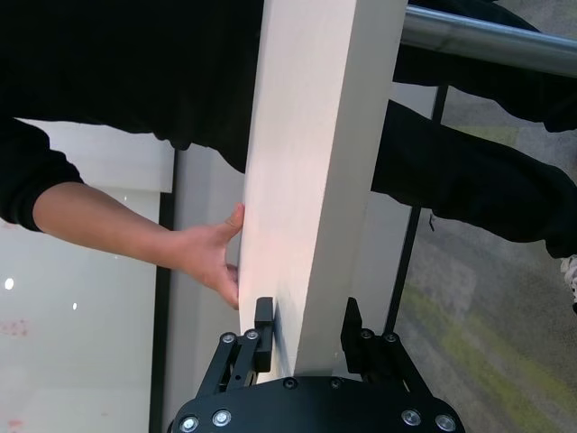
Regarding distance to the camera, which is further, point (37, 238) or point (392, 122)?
point (37, 238)

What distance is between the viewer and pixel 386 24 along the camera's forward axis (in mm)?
97

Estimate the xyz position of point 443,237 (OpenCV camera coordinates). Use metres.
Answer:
(0.614, 0.068, 1.362)

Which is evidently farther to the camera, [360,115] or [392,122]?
[392,122]

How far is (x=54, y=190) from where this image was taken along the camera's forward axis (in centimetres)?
48.6

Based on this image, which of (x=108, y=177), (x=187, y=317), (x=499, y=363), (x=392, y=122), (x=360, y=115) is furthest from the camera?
(x=187, y=317)

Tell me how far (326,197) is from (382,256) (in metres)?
1.586

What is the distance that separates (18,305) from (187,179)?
819mm

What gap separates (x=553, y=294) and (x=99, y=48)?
1.100 meters

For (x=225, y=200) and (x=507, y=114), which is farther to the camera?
(x=225, y=200)

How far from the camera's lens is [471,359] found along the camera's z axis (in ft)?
3.782

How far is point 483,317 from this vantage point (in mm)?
1113

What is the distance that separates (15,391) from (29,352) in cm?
19.4

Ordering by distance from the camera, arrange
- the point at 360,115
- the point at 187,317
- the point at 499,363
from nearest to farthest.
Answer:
the point at 360,115 < the point at 499,363 < the point at 187,317

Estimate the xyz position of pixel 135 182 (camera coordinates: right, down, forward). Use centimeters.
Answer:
(-54.7, -13.8, 129.7)

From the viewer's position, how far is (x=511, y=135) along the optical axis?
104.5 centimetres

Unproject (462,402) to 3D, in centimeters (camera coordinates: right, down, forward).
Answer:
(59.6, 60.9, 116.9)

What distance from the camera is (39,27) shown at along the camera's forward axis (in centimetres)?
47.0

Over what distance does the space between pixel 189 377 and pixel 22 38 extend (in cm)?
145.6

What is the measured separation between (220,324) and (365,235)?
745 mm

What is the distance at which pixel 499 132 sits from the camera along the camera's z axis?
109.3 cm

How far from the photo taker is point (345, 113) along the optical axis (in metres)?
0.104

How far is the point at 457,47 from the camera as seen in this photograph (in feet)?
0.965
